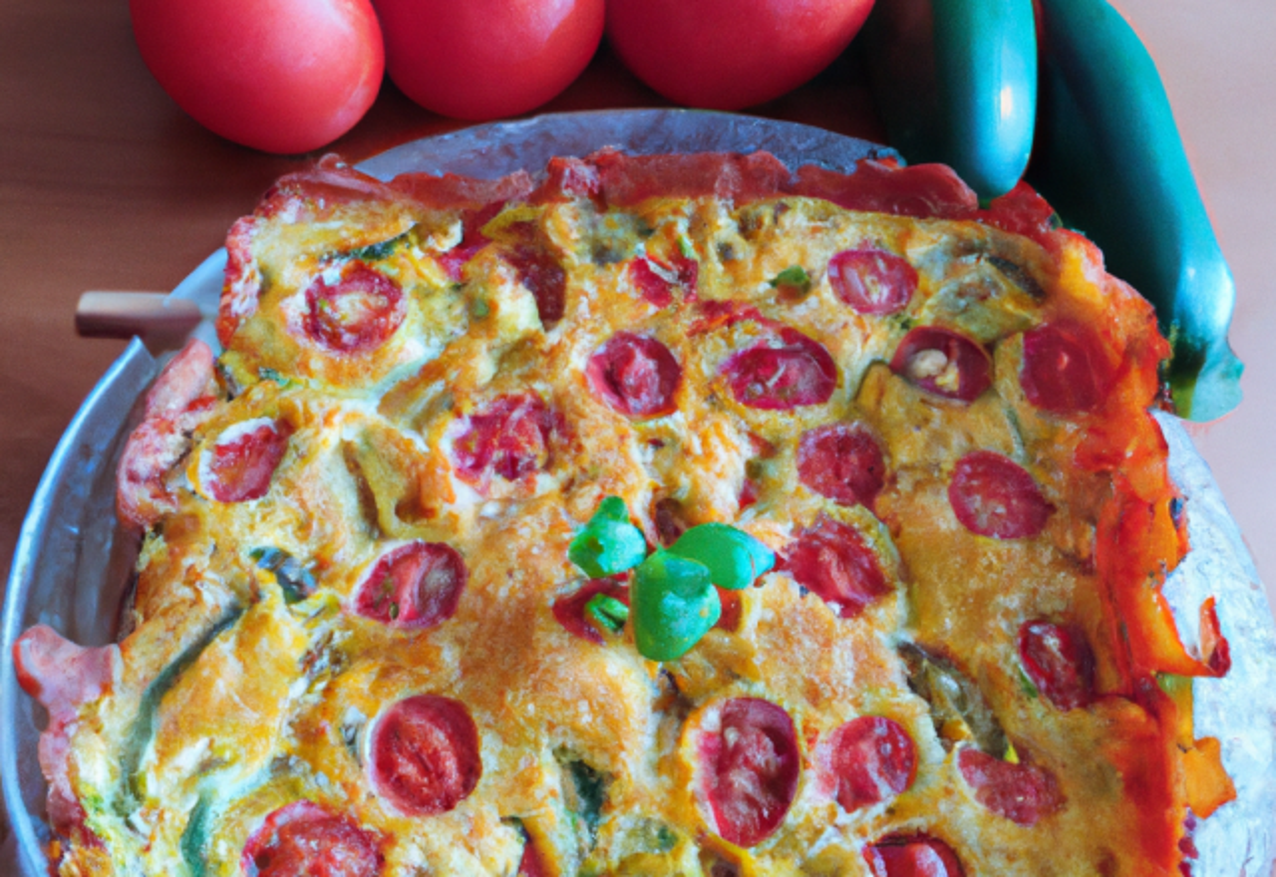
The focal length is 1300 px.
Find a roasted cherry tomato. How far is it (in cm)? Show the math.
Pixel: (750, 770)
Endpoints: (744, 846), (754, 698)
Apparent size = √((754 - 744)² + (846 - 698)²) = 148 px
True size ≈ 3.2 cm
Depth = focal length × true size / apparent size = 1300 × 3.2 / 148 = 28.1 cm
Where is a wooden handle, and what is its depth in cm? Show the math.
Pixel: (136, 317)
Endpoints: (76, 313), (200, 319)
Apparent size = √((200 - 76)² + (319 - 313)²) = 124 px
True size ≈ 3.3 cm
Depth = focal length × true size / apparent size = 1300 × 3.3 / 124 = 34.6 cm
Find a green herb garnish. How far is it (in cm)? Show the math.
Pixel: (672, 606)
Endpoints: (664, 660), (678, 557)
Apparent size = √((678 - 664)² + (660 - 557)²) = 104 px
True size ≈ 2.0 cm
Depth = focal length × true size / apparent size = 1300 × 2.0 / 104 = 25.0 cm
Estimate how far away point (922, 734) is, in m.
0.281
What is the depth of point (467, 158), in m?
0.381
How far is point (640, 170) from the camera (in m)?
0.325
